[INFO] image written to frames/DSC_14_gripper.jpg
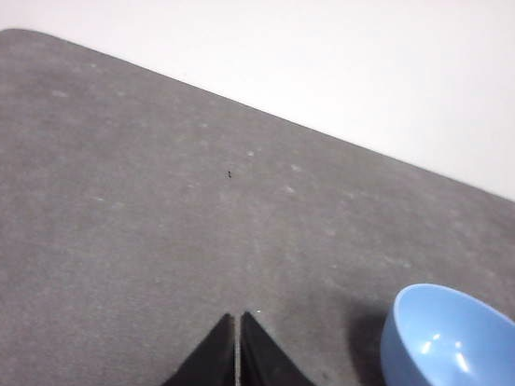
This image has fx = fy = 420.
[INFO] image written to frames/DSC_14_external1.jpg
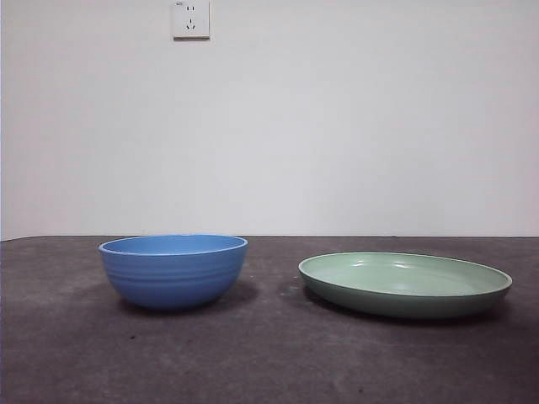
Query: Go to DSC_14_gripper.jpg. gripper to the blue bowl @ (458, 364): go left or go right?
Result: I'd say right.
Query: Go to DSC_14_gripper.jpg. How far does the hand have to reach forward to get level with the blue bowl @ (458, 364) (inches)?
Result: About 6.2 in, forward only.
